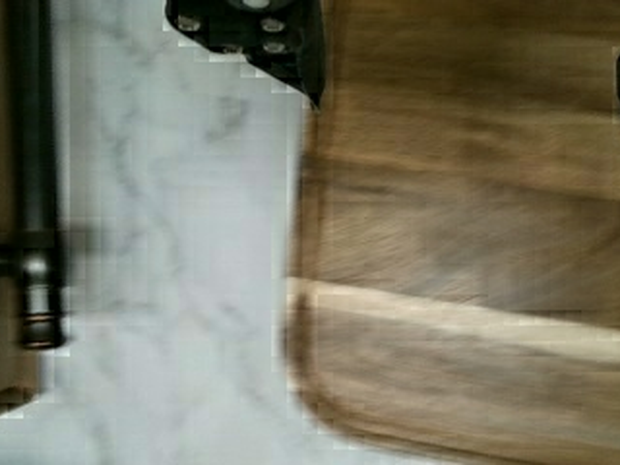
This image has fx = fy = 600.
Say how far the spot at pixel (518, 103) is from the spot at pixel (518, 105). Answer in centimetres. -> Roughly 0.1 cm in a straight line.
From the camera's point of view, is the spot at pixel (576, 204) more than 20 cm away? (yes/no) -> yes
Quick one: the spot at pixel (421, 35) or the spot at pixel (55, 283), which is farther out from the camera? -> The spot at pixel (421, 35).
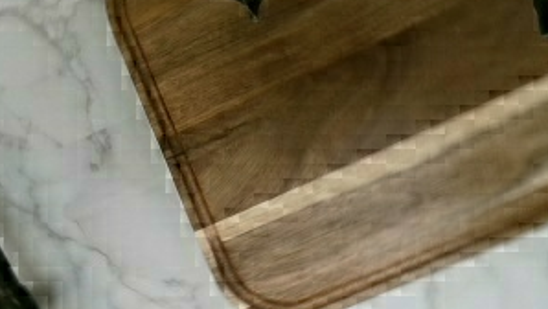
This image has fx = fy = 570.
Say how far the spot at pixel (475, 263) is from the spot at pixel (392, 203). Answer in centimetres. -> Roughly 7.1 cm in a straight line.
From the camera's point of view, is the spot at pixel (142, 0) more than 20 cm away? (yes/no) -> yes
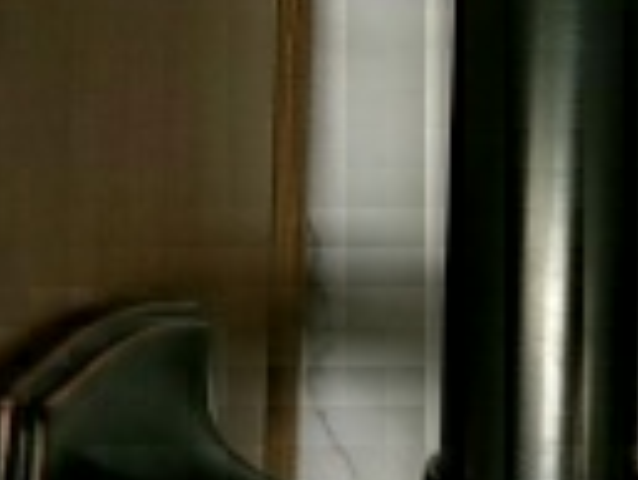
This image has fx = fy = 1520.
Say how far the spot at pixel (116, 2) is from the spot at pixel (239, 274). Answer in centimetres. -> Roughly 5.3 cm in a straight line.
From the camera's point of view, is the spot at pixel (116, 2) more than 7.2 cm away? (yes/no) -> yes
